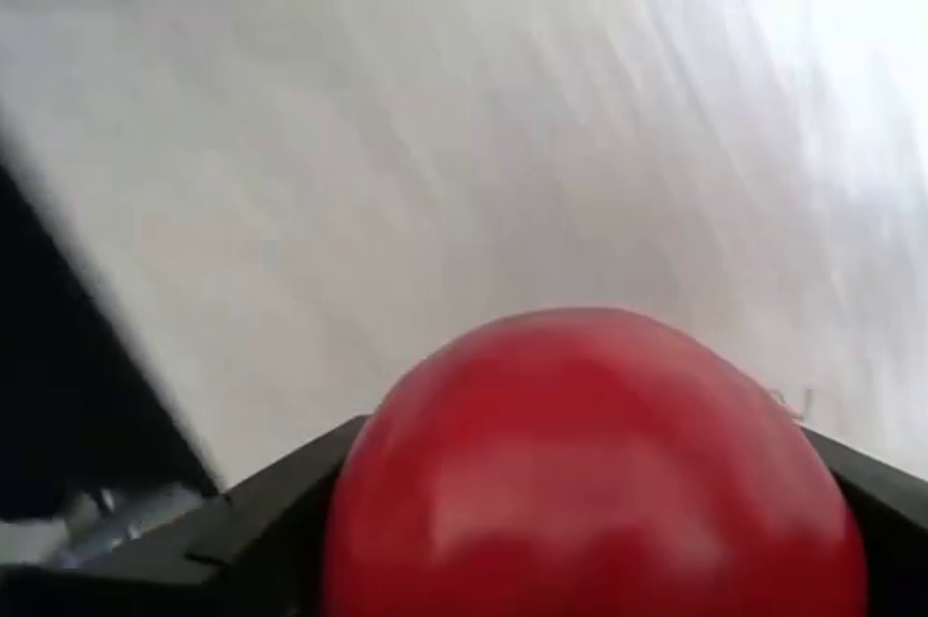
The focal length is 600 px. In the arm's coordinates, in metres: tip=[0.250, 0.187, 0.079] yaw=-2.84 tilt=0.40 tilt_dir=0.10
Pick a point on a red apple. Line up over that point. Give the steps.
Red apple: pixel (594, 490)
Where the gripper would land: (568, 442)
Gap right in the picture ≈ 0.014 m
Gap up in the picture ≈ 0.015 m (measured parallel to the ground, though from here the point appears below the landing spot)
Picture right, in the arm's axes = (cos(yaw), sin(yaw)) = (cos(-2.84), sin(-2.84)) = (-0.955, -0.297)
Picture up, in the arm's axes = (-sin(yaw), cos(yaw)) = (0.297, -0.955)
Move = gap right × picture right + gap up × picture up = 0.014 × (-0.955, -0.297) + 0.015 × (0.297, -0.955) = (-0.009, -0.018) m
Goal = tip + move = (0.250, 0.187) + (-0.009, -0.018) = (0.241, 0.169) m
Length of the move = √((-0.009)² + (-0.018)²) = 0.02012 m
Lined up before the move (within 0.02 m)? 0.02012 ≥ 0.02, so no
